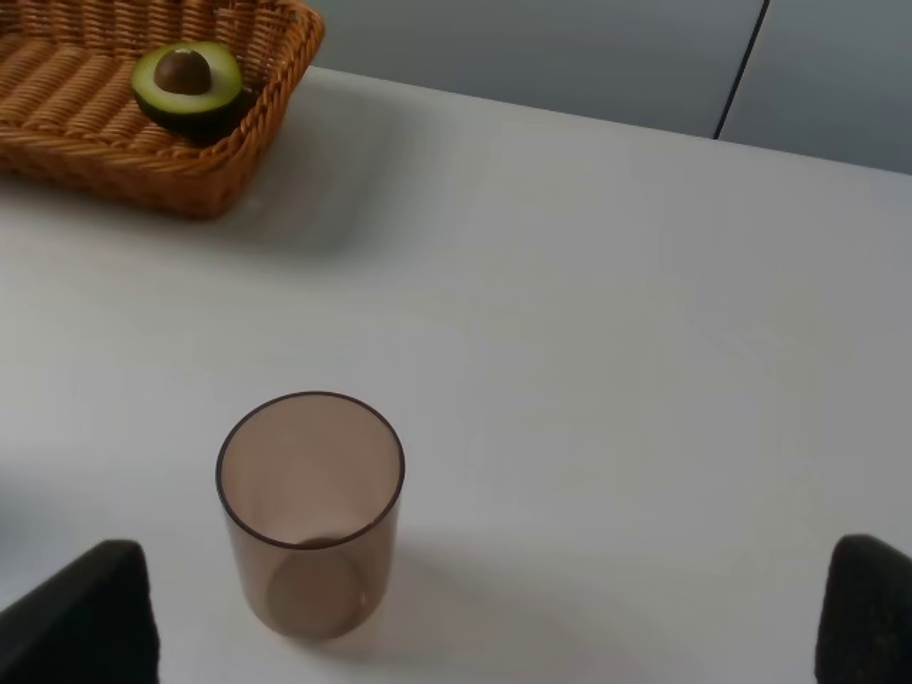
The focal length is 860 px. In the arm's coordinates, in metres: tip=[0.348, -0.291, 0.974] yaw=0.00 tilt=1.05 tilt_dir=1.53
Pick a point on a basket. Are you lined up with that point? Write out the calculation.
Basket: pixel (54, 146)
Going straight down, the gripper lands: below the image
Offset right in the image ~ -0.206 m
Offset up in the image ~ 0.330 m
Image right, in the arm's axes = (cos(yaw), sin(yaw)) = (cos(0.00), sin(0.00)) = (1.000, 0.000)
Image up, in the arm's axes = (-sin(yaw), cos(yaw)) = (0.000, 1.000)
Move = offset right * image right + offset up * image up = -0.206 * (1.000, 0.000) + 0.330 * (0.000, 1.000) = (-0.206, 0.330) m
Target = tip + move = (0.348, -0.291) + (-0.206, 0.330) = (0.142, 0.039) m
Length of the move = sqrt((-0.206)**2 + 0.330**2) = 0.389 m
Lined up (within 0.02 m)? 0.389 >= 0.02, so no
